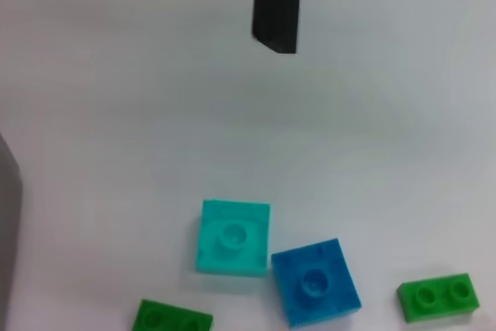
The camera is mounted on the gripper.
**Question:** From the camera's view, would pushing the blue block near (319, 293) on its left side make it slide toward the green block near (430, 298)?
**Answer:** Yes.

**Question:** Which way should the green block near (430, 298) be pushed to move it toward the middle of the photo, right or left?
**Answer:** Left.

